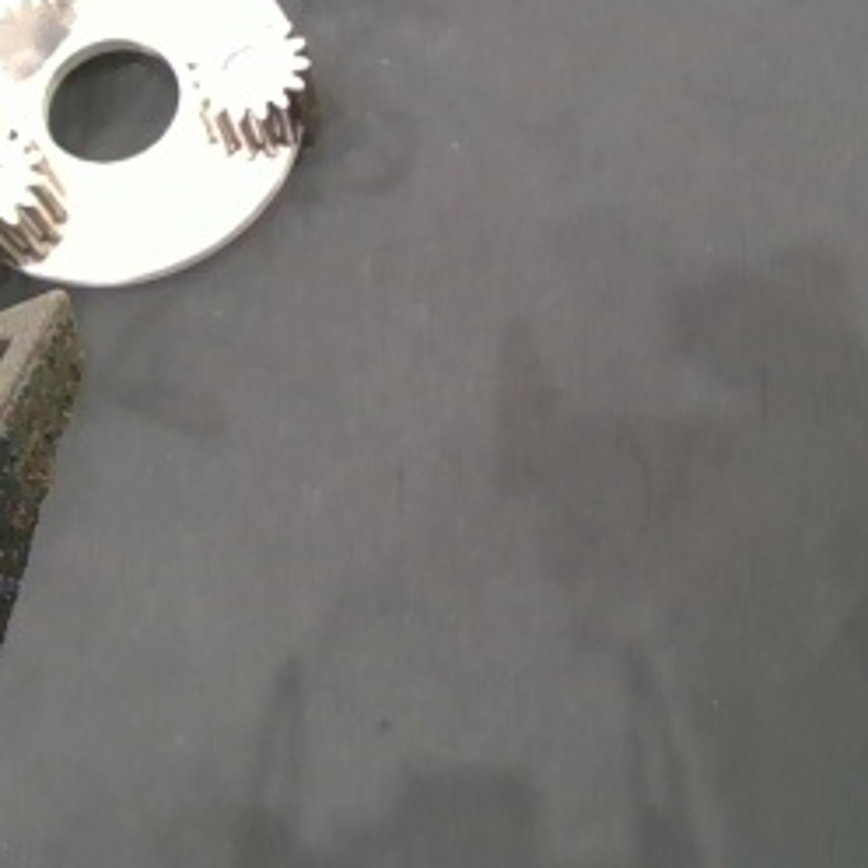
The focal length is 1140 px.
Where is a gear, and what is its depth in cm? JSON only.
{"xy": [250, 85], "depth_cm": 38.6}
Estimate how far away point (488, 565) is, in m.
0.354
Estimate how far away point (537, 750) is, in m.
0.336
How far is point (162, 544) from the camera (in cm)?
36.1
